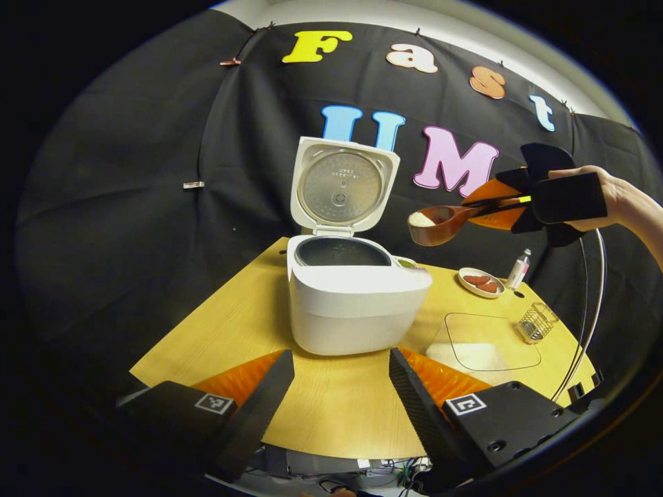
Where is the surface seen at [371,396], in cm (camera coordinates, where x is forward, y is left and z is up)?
(26.9, -6.1, -26.4)

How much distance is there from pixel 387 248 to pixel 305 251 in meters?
0.501

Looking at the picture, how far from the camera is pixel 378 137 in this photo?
0.733 meters

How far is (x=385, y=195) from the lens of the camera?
1.681 ft

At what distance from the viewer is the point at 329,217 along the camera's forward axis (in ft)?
1.755

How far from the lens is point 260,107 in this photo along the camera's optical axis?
2.288 ft

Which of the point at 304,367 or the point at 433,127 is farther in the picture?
the point at 433,127

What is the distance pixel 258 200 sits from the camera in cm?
88.6

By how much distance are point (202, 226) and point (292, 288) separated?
77.9 cm

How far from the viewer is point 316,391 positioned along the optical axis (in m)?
0.271

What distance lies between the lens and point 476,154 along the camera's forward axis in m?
0.690

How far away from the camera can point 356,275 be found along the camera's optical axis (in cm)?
31.4

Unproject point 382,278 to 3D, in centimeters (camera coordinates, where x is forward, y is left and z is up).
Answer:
(31.6, -7.6, -5.0)

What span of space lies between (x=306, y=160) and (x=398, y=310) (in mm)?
382

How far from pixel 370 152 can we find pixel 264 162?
1.785ft

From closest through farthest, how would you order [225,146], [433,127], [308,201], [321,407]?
[321,407] → [308,201] → [433,127] → [225,146]

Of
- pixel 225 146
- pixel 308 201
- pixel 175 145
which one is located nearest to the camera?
pixel 308 201

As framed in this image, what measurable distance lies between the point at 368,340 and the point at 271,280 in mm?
344

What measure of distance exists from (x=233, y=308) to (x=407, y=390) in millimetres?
439

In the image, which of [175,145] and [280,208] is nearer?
[175,145]

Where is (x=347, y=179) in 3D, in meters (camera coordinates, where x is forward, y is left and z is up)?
(0.485, -0.035, 0.180)

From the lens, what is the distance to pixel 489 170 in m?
0.707
